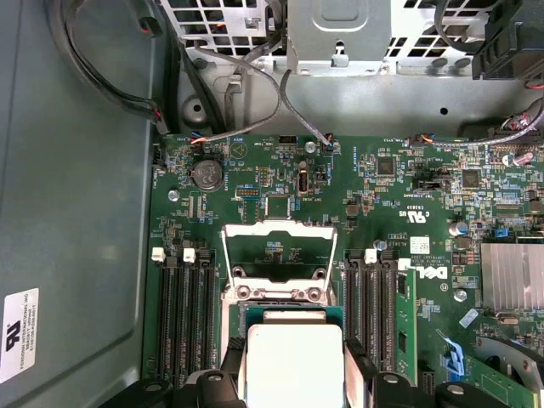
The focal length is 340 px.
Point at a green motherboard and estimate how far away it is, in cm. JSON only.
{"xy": [423, 206], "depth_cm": 22.9}
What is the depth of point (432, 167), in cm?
23.1
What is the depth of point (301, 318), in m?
0.151
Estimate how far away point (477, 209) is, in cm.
22.7
